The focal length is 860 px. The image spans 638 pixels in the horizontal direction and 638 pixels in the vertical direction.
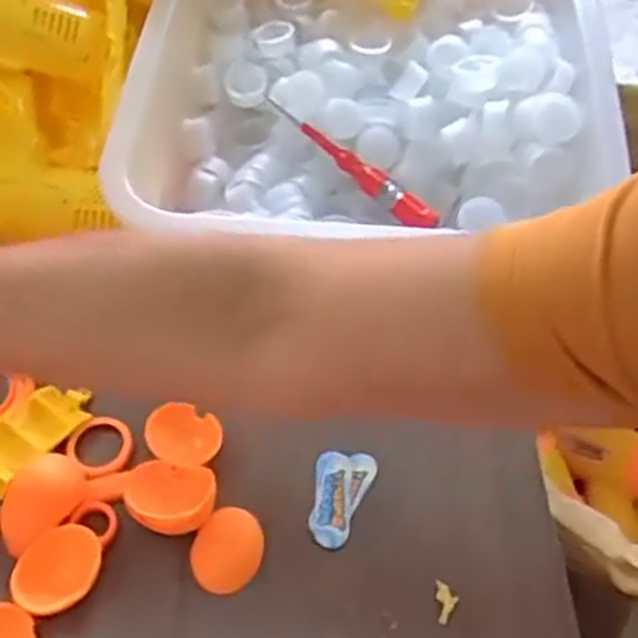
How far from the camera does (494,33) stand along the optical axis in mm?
590

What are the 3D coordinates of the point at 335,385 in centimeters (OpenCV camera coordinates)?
(0.6, 2.5, 32.5)

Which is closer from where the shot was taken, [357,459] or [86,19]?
[357,459]

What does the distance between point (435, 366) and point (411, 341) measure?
0.012 meters

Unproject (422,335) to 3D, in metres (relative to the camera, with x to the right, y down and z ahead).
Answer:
(0.036, 0.006, 0.300)

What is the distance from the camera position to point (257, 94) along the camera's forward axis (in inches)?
22.76

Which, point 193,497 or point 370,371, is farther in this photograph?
point 193,497

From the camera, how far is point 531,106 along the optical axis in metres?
0.538

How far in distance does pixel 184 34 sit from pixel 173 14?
0.051 ft

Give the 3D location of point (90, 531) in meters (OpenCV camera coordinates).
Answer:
(-0.112, 0.104, 0.426)

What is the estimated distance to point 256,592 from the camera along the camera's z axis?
437mm

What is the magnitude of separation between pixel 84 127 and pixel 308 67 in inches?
6.33

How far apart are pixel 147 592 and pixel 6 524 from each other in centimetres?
7.7

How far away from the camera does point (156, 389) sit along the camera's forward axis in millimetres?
362

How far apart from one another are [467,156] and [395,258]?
25.7 cm

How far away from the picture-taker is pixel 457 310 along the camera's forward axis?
0.290m

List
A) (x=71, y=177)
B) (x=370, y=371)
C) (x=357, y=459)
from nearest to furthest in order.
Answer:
(x=370, y=371), (x=357, y=459), (x=71, y=177)

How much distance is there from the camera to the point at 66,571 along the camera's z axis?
0.419 meters

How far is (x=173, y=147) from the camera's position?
570 millimetres

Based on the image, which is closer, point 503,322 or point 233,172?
point 503,322

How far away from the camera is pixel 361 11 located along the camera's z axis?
2.068ft

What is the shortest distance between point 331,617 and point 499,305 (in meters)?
0.224

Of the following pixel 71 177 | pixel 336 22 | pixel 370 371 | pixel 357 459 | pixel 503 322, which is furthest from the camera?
pixel 336 22
